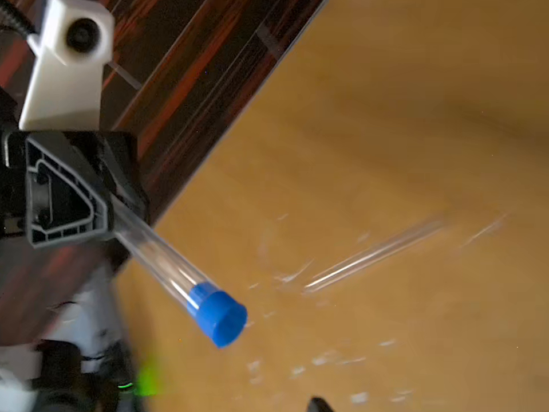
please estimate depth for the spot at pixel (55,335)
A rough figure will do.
about 75 cm
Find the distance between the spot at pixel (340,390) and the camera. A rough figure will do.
about 38 cm
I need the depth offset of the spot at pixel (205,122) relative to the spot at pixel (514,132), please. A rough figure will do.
about 36 cm
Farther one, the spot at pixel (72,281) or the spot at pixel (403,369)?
the spot at pixel (72,281)
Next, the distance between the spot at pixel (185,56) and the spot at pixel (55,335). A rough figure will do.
about 60 cm
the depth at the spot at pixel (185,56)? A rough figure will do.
about 70 cm
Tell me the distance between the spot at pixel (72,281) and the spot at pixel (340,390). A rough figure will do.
about 64 cm
